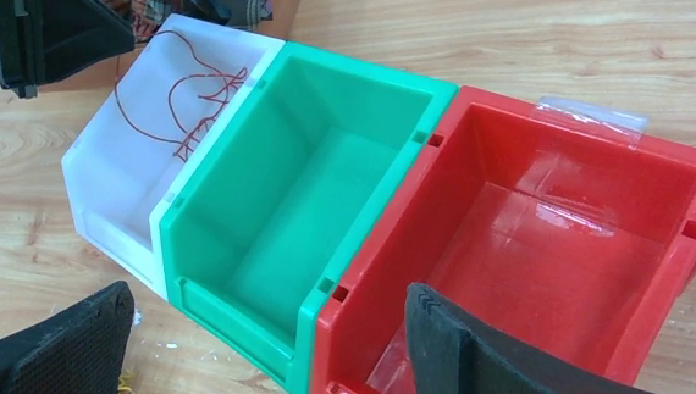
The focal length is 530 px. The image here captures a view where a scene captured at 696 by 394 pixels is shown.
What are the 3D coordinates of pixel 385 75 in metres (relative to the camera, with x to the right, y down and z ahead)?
(0.020, -0.067, 0.298)

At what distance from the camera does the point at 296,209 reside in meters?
0.369

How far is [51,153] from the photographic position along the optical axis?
502 millimetres

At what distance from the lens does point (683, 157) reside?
8.93 inches

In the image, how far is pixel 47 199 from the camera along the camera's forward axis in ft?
1.550

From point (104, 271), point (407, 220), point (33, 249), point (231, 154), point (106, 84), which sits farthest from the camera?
point (106, 84)

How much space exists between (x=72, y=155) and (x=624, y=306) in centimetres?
35.9

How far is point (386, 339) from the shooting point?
295mm

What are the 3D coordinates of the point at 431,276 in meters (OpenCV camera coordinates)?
(0.048, 0.047, 0.313)

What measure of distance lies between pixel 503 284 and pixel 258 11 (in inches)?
9.78

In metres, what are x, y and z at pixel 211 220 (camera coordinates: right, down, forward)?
(-0.086, 0.015, 0.324)

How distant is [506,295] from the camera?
0.975ft

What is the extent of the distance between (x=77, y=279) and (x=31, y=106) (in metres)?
0.255

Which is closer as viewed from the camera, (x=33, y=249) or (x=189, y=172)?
(x=189, y=172)

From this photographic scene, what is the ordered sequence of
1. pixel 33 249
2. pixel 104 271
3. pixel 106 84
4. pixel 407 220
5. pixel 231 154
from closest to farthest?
pixel 407 220
pixel 231 154
pixel 104 271
pixel 33 249
pixel 106 84

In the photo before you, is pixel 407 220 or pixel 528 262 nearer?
pixel 407 220

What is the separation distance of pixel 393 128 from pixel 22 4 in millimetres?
221

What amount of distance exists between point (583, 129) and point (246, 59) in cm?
22.2

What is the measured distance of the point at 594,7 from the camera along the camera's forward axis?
37.2 cm

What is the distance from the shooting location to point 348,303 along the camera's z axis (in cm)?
24.2

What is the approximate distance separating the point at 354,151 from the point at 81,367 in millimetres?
286

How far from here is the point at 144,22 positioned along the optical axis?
0.430 meters

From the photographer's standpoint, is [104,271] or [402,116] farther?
[104,271]
